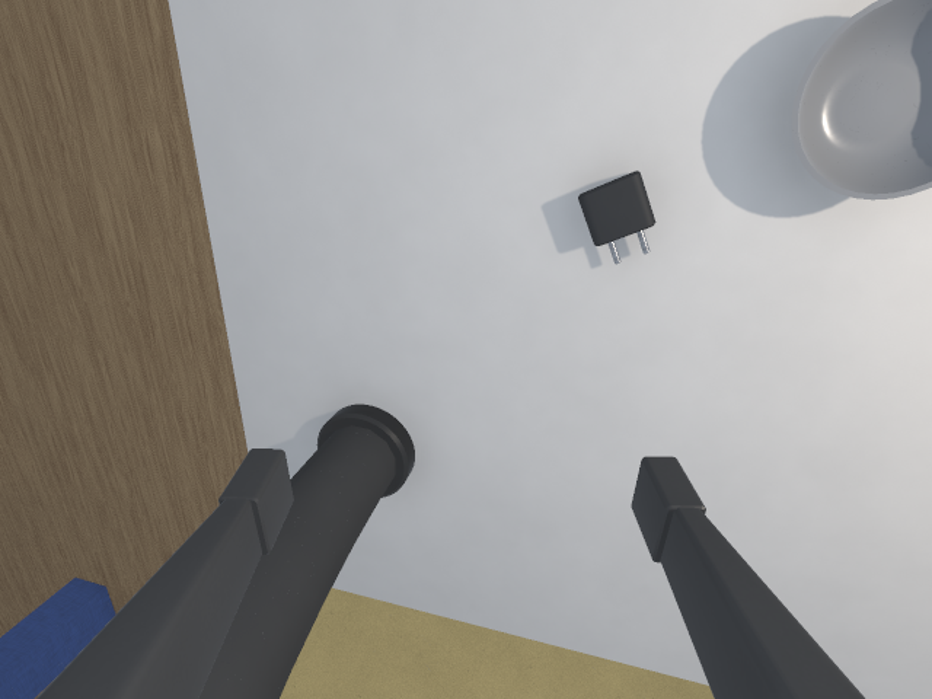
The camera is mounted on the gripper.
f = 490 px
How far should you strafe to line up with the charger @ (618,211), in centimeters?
I'd say 9.5 cm to the right.

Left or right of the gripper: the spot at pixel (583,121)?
Right, as far as I can tell.

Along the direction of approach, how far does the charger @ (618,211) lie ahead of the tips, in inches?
Approx. 8.4 in.

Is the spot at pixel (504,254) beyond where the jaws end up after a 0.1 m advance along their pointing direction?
yes

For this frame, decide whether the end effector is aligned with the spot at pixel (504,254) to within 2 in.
yes

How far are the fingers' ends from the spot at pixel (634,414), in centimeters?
27.7 cm from the fingertips.

